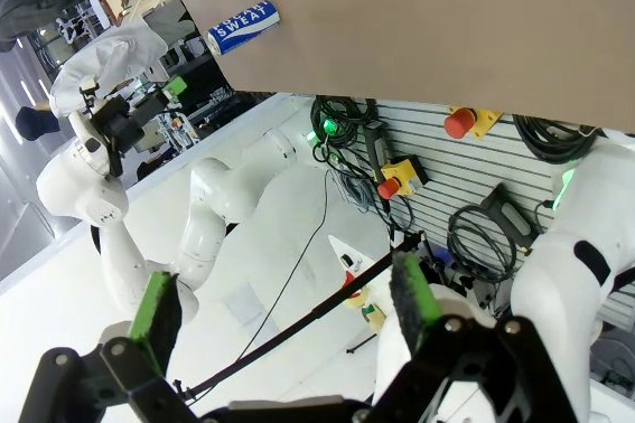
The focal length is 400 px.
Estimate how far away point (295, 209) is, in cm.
218.4
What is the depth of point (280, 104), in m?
2.10
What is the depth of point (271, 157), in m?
1.04
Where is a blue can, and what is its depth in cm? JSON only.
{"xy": [244, 25], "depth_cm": 68.2}
